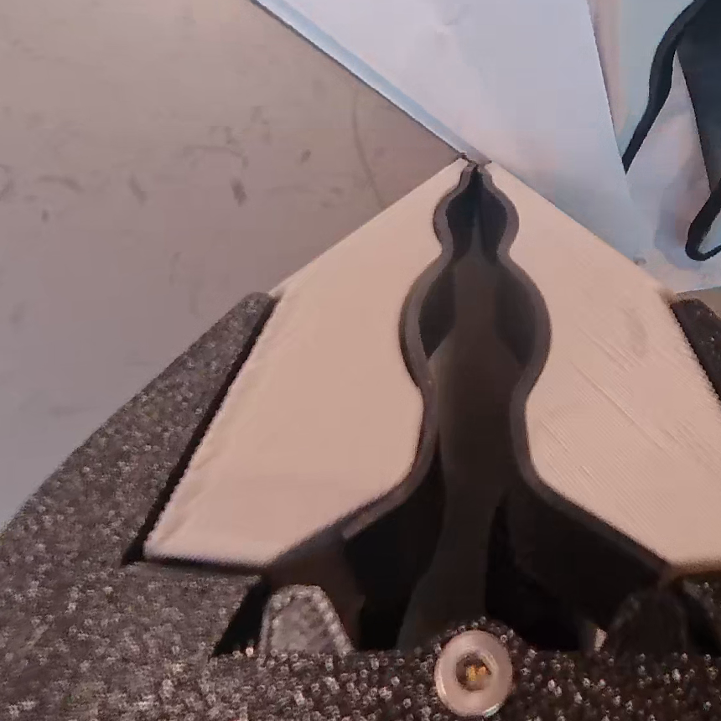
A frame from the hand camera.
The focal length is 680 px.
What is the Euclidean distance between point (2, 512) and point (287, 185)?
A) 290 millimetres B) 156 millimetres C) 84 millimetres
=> C
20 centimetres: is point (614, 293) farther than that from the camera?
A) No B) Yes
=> A
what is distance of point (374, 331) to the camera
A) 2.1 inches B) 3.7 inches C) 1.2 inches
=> B
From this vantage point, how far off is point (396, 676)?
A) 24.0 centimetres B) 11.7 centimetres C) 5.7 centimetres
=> C
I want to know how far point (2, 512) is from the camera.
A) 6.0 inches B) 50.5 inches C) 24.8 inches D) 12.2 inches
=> A
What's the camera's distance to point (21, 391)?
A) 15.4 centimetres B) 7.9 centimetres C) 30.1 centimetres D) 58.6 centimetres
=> A
